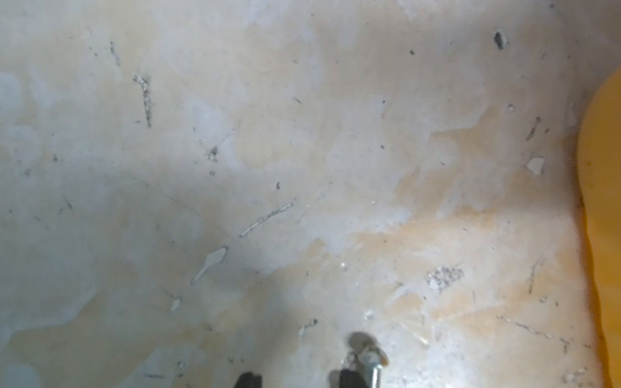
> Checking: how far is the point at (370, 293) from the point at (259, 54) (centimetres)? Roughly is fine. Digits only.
9
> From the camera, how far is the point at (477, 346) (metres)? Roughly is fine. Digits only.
0.13
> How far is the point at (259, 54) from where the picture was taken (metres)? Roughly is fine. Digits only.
0.12
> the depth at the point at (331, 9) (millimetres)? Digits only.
128
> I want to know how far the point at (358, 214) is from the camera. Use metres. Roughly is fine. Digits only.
0.13
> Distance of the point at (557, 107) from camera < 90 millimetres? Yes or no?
No
